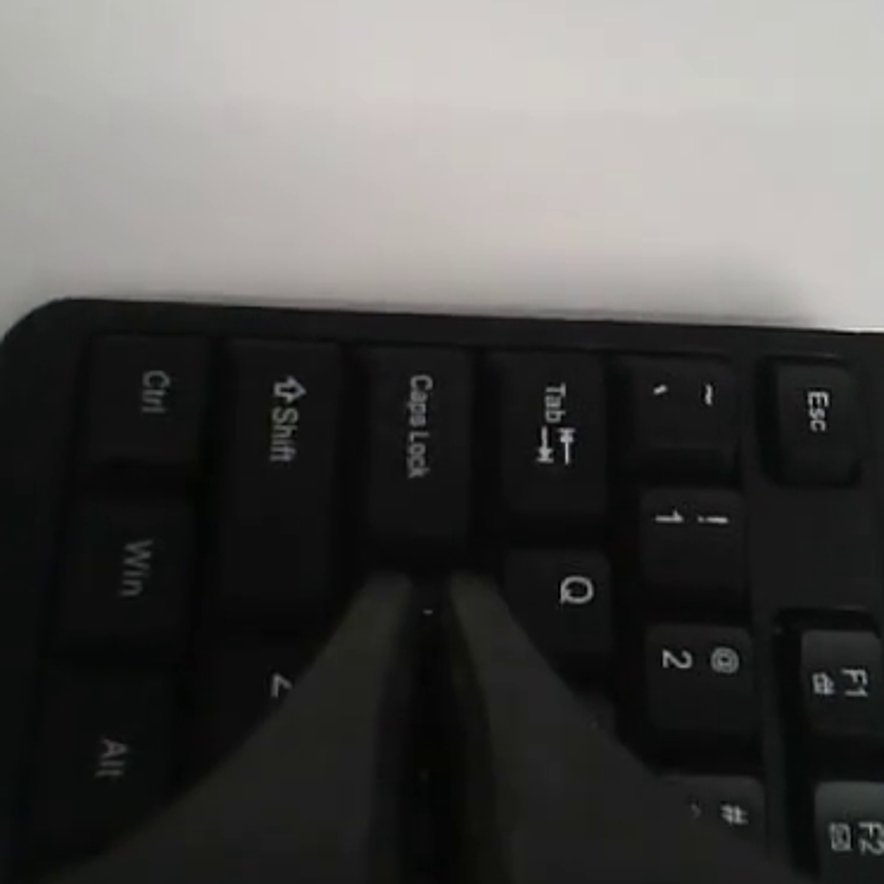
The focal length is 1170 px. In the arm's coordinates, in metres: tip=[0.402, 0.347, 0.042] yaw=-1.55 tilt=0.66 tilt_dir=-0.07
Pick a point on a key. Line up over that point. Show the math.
Key: at (283, 421)
Going straight down, the gripper lands at: (390, 731)
Offset right in the picture ≈ -0.017 m
Offset up in the picture ≈ 0.041 m
Picture right, in the arm's axes = (cos(yaw), sin(yaw)) = (cos(-1.55), sin(-1.55)) = (0.021, -1.000)
Picture up, in the arm's axes = (-sin(yaw), cos(yaw)) = (1.000, 0.021)
Move = offset right · picture right + offset up · picture up = -0.017 · (0.021, -1.000) + 0.041 · (1.000, 0.021) = (0.041, 0.018) m
New position = tip + move = (0.402, 0.347) + (0.041, 0.018) = (0.443, 0.365) m
Distance to move = √(0.041² + 0.018²) = 0.045 m
Lined up before the move (within 0.02 m)? 0.045 ≥ 0.02, so no
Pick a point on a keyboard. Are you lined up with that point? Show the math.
Keyboard: at (702, 509)
Going straight down, the gripper lands at: (390, 731)
Offset right in the picture ≈ 0.042 m
Offset up in the picture ≈ 0.030 m
Picture right, in the arm's axes = (cos(yaw), sin(yaw)) = (cos(-1.55), sin(-1.55)) = (0.021, -1.000)
Picture up, in the arm's axes = (-sin(yaw), cos(yaw)) = (1.000, 0.021)
Move = offset right · picture right + offset up · picture up = 0.042 · (0.021, -1.000) + 0.030 · (1.000, 0.021) = (0.031, -0.041) m
New position = tip + move = (0.402, 0.347) + (0.031, -0.041) = (0.433, 0.306) m
Distance to move = √(0.031² + (-0.041)²) = 0.051 m
Lined up (within 0.02 m)? 0.051 ≥ 0.02, so no
